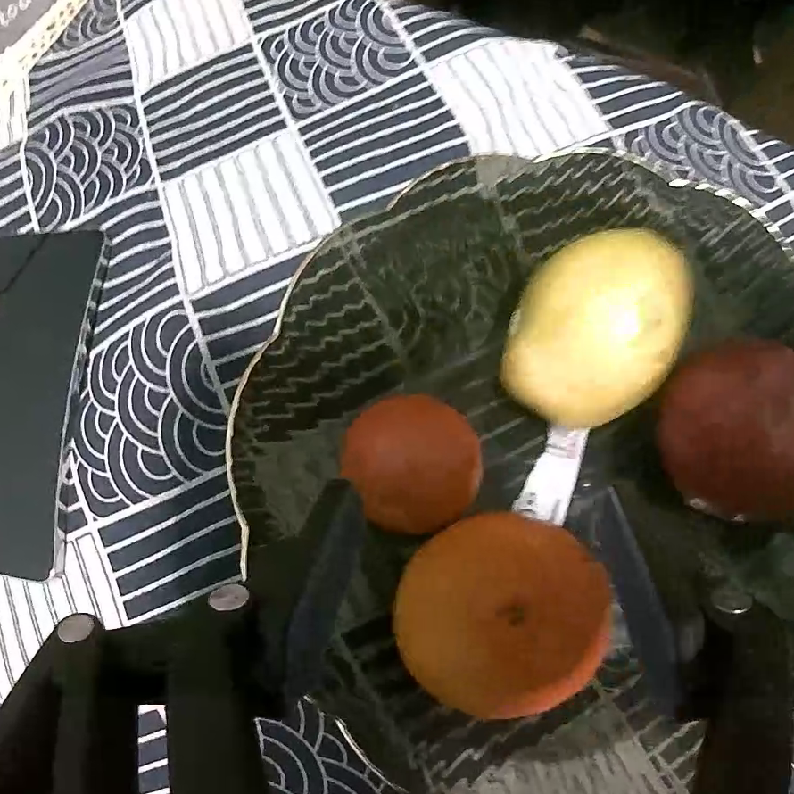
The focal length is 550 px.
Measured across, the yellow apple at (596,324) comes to 57mm.
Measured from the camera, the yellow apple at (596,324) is 170mm away.
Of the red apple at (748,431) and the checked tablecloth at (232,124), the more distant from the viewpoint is the checked tablecloth.
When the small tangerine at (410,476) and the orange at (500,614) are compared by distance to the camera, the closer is the orange.
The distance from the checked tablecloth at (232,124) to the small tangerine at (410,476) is 200mm.
